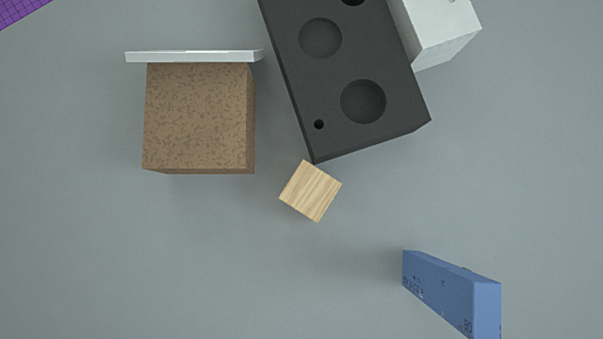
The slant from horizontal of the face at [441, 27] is 0 deg.
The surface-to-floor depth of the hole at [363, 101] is 0.019 m.
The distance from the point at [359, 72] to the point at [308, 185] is 0.125 m.
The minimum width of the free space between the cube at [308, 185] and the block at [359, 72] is 0.005 m.
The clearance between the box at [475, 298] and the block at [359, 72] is 0.123 m.
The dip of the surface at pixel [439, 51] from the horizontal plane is 90 deg.
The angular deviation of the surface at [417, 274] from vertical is 0 deg.
